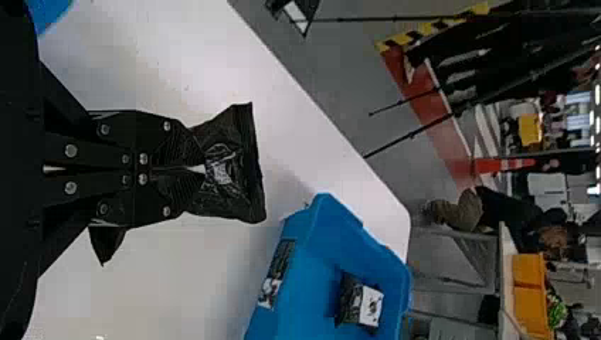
distance camera to the spot at pixel (508, 116) (cm): 657.1
closer: the spot at pixel (192, 67) or the spot at pixel (369, 291): spot at pixel (192, 67)
depth of the spot at pixel (384, 160) (cm): 238.6
camera depth of the spot at pixel (223, 295) (cm): 36.1
Distance (the spot at pixel (192, 67), the spot at pixel (369, 291)) (cm): 44.3
